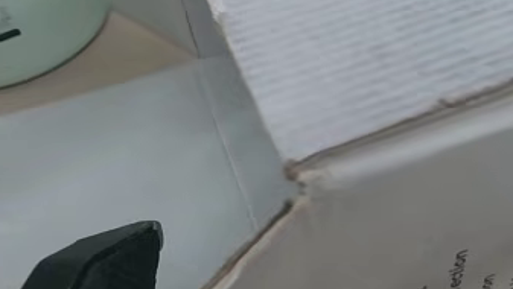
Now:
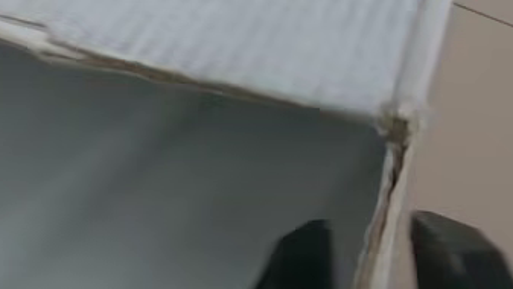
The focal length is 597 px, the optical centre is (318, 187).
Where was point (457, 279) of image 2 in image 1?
on the gripper
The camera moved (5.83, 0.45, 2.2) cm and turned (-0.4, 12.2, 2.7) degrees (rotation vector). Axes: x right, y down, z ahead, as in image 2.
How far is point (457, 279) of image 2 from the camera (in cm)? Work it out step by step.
Same point in image 1: it moves with the camera, so can't triangulate
Estimated depth ≈ 7.3 cm
